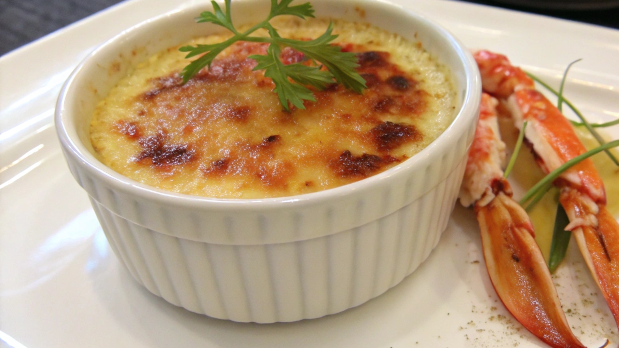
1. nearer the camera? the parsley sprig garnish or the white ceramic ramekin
The white ceramic ramekin
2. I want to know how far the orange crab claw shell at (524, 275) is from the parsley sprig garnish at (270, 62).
85 millimeters
